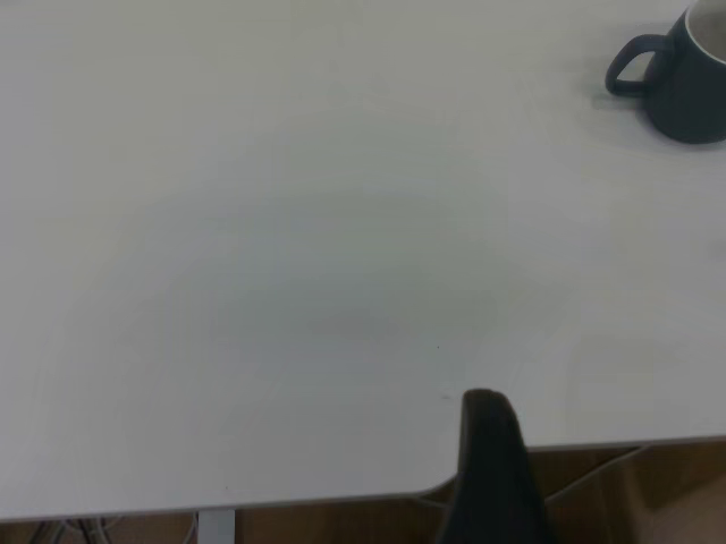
The spot at [293, 517] vs the spot at [475, 443], which is nearer the lens? the spot at [475, 443]
Check: the spot at [305, 152] nearer than 30 centimetres to camera? no
How far are the spot at [166, 154] and the spot at [383, 465] from each other? A rough figure will do. Don't use digits. thirty centimetres
The spot at [293, 517] to the spot at [475, 443], how far? A rough figure will do. Don't use digits. one hundred nineteen centimetres
Which one's further back, the spot at [487, 99] or the spot at [383, 465]? the spot at [487, 99]
Depth reading at the spot at [86, 159]? A rough figure will do. Don't use digits. fifty-six centimetres
